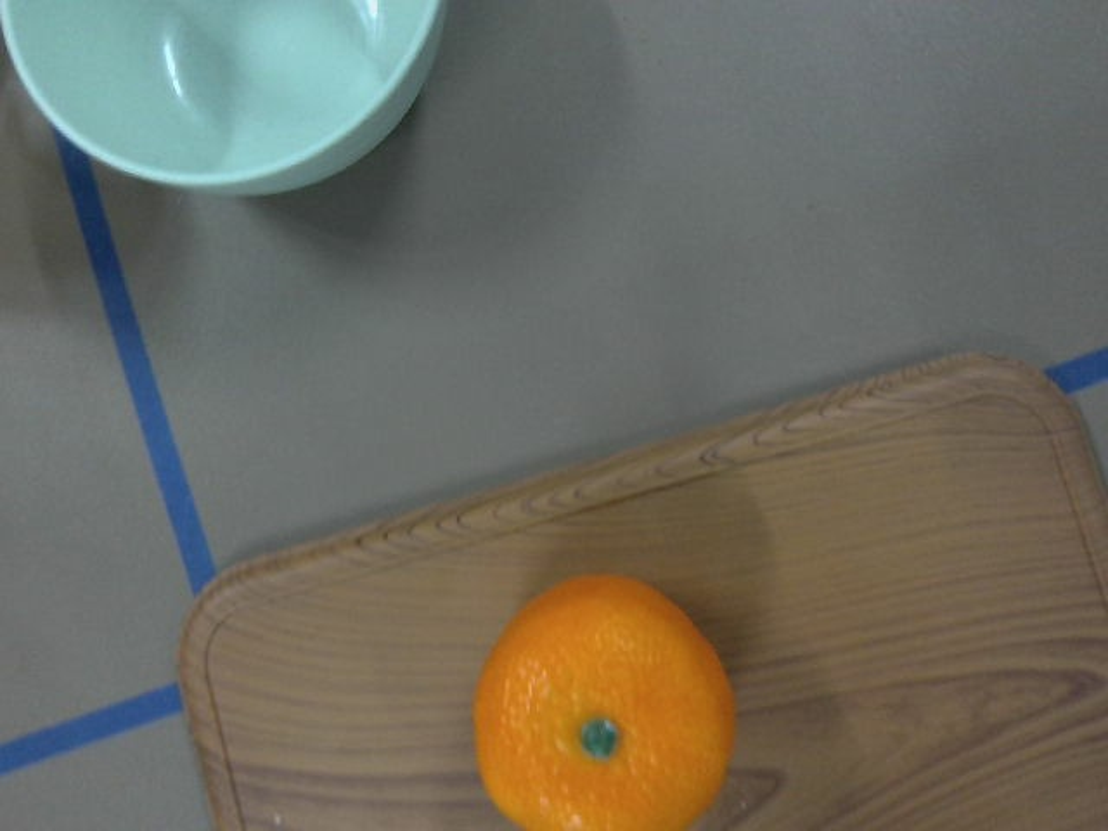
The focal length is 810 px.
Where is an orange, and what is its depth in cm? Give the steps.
Location: (606, 700)
Edges: (475, 702), (734, 702)
Span in pixels = 734 − 475 = 259 px
Physical span ≈ 6.9 cm
Depth = focal length × physical span ÷ span in pixels = 810 × 6.9 ÷ 259 = 21.6 cm
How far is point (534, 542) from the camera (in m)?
0.260
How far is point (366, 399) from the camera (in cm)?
27.9
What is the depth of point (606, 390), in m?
0.272
